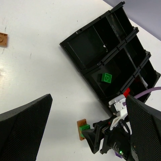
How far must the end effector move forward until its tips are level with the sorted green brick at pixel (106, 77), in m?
0.242 meters from the fingertips.
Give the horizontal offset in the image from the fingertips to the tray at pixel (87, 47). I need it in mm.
It's 19 millimeters to the left.
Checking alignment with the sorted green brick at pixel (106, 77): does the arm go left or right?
Right, that's it.
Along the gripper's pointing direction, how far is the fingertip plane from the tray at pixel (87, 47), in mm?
About 316 millimeters along the axis.
